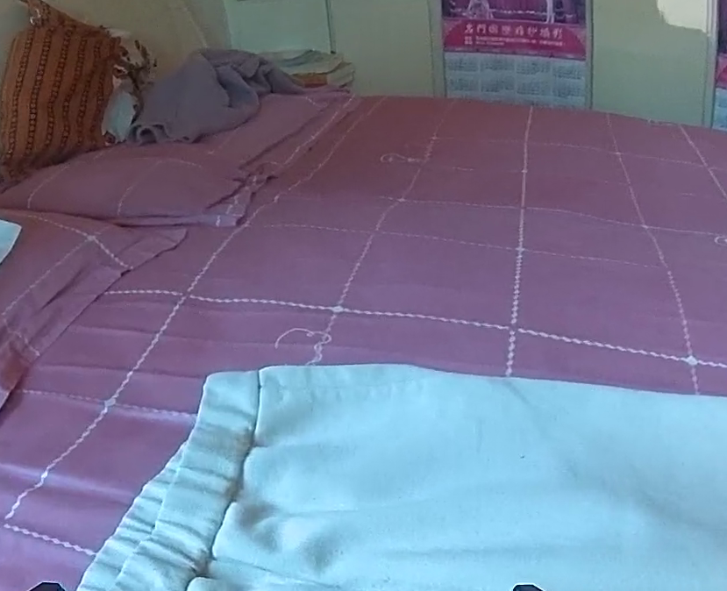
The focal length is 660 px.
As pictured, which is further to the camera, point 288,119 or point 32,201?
point 288,119

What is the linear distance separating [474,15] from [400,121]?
73.3 cm

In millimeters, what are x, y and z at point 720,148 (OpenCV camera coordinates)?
(648, -296, 1051)

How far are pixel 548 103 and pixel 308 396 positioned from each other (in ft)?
5.099

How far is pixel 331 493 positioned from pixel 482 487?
0.091 metres

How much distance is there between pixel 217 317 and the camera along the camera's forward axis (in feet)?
1.892

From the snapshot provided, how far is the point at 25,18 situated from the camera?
3.081 feet

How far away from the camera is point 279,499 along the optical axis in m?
0.374

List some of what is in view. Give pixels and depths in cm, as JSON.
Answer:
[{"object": "elastic waistband", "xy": [157, 528], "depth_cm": 35.1}]

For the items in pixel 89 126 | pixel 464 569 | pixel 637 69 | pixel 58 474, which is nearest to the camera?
pixel 464 569

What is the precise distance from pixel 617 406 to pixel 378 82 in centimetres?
157.3

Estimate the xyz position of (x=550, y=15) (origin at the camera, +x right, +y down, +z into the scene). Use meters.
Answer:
(0.514, -0.779, 1.625)

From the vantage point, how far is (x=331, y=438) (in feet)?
1.377

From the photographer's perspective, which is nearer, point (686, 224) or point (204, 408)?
point (204, 408)

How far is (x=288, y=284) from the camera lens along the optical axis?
61.2cm

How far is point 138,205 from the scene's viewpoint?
2.527 ft

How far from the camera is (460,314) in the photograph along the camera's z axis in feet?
1.814

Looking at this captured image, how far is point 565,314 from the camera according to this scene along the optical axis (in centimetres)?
54.8
